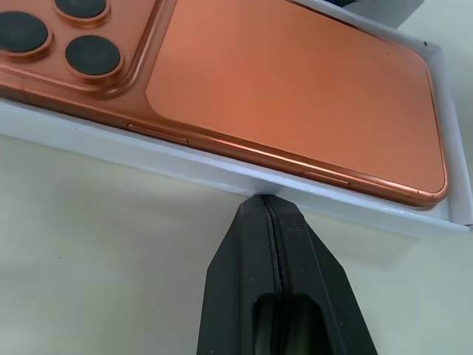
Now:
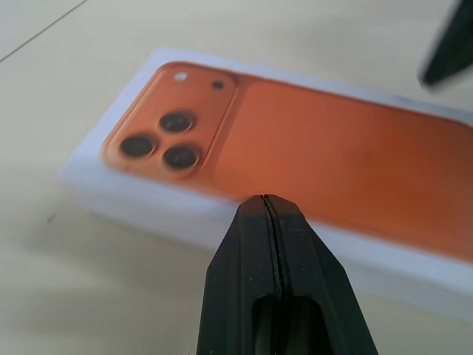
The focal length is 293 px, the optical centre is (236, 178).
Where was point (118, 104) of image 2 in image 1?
out of view
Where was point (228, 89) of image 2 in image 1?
out of view
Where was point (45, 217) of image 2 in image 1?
out of view
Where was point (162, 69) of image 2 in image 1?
out of view
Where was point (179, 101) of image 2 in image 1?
out of view
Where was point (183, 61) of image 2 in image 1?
out of view
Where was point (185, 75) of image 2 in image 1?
out of view
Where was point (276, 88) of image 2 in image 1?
out of view
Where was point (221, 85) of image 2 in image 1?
out of view
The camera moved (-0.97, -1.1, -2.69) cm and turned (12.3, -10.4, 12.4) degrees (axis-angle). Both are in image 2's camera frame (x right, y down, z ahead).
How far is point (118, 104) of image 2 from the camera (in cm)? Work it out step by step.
In image 1: out of view, so can't triangulate
Estimated depth ≈ 13.6 cm
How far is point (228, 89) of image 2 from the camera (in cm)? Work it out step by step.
In image 1: out of view, so can't triangulate
Estimated depth ≈ 14.1 cm
